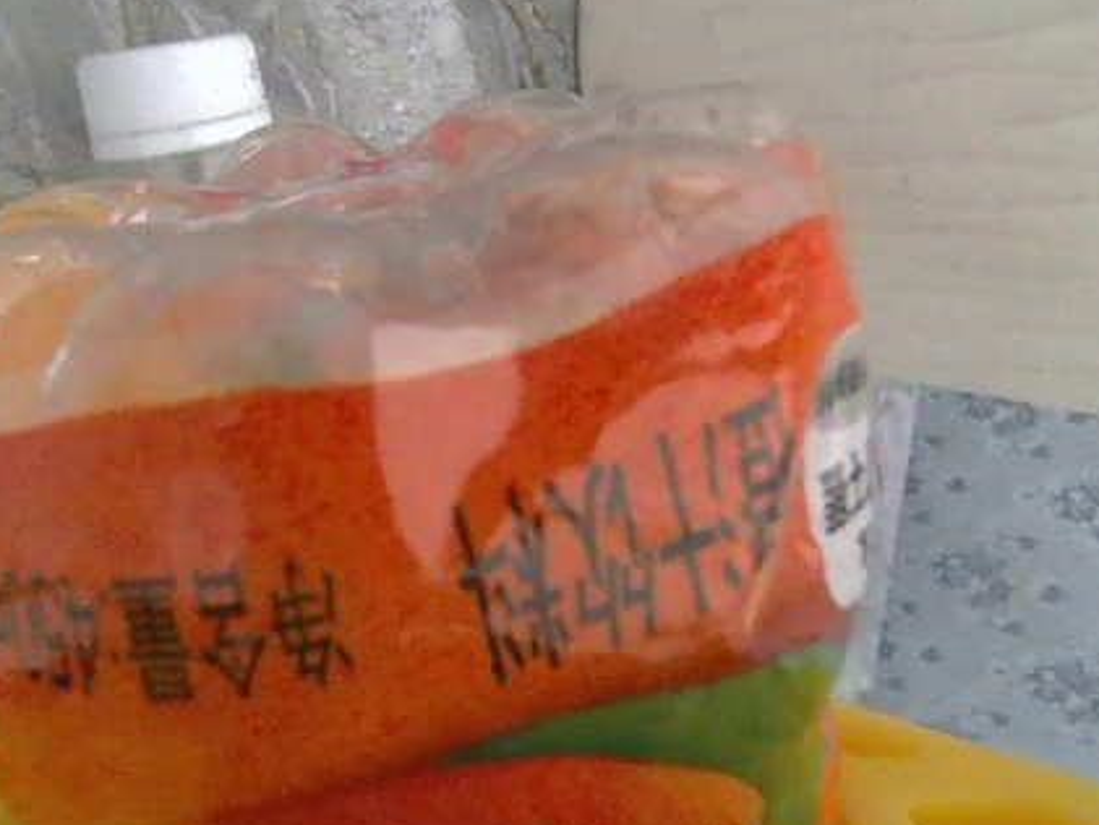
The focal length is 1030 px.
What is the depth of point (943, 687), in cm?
68.3
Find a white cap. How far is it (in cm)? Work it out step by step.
Pixel: (170, 97)
Edges: (85, 112), (263, 83)
Apparent span = √((263 − 85)² + (112 − 83)²) = 180 px
Real span ≈ 2.9 cm
Depth = focal length × real span ÷ apparent span = 1030 × 2.9 ÷ 180 = 16.6 cm
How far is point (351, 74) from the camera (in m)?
0.249
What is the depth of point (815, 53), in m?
0.265
